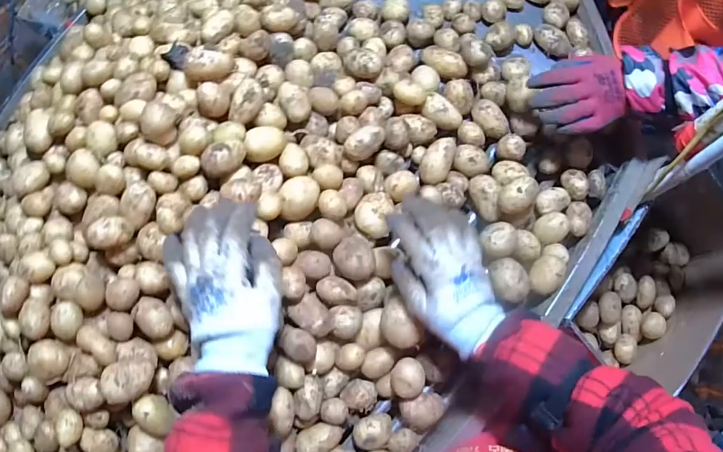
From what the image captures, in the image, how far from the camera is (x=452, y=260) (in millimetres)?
457

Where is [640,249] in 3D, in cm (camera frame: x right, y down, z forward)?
(57.2, 2.2, 76.5)

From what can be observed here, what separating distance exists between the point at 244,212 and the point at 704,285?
0.818m

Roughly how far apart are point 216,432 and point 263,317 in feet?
0.355

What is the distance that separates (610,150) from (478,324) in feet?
1.400

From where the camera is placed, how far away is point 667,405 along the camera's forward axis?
11.58 inches

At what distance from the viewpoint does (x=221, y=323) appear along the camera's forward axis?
0.354m

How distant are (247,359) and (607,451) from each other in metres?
0.331

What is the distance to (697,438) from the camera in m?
0.229

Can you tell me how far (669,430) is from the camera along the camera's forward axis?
24.8 cm

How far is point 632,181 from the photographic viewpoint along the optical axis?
1.851ft

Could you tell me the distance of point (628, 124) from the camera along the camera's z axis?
0.574 meters

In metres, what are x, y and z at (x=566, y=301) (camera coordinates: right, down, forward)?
(0.271, 0.088, 0.525)

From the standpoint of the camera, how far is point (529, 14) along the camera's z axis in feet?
2.246

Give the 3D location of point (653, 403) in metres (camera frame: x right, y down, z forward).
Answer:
(0.267, 0.140, 0.303)

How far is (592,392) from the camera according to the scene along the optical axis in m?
0.343

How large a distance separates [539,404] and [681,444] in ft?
0.543

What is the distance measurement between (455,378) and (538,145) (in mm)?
345
